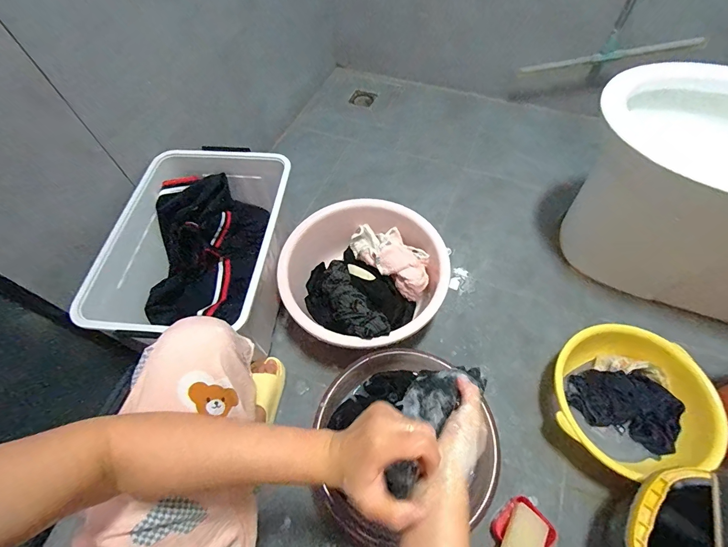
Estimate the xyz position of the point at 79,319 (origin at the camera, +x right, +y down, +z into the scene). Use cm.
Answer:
(-47.9, 7.7, 60.7)

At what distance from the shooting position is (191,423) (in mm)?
352

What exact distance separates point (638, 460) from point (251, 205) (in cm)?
101.9

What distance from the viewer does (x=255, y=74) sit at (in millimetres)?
1118

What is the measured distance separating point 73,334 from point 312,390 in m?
0.461

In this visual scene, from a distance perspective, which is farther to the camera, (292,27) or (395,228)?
(292,27)

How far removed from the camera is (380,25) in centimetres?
135.5

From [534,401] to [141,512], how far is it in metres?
0.746

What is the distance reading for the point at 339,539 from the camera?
680 mm

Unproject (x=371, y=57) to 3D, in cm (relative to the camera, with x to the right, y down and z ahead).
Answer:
(3.1, -84.9, 141.9)

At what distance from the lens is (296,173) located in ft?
3.797

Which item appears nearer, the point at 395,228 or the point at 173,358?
the point at 173,358

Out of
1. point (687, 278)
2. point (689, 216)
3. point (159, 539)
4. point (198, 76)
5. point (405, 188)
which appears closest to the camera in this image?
point (159, 539)

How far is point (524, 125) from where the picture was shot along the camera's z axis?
4.515 feet

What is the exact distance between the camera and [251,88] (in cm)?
111.3

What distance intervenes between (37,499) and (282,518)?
530 mm

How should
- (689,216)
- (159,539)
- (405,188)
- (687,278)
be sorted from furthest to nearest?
(405,188) → (687,278) → (689,216) → (159,539)

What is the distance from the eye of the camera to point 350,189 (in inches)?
45.54

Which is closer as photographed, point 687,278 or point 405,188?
point 687,278

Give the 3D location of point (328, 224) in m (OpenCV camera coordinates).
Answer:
(-0.089, -0.124, 0.901)

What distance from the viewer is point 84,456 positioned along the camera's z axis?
1.001 ft

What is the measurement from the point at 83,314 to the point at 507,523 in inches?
33.85

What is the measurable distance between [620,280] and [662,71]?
1.487 ft
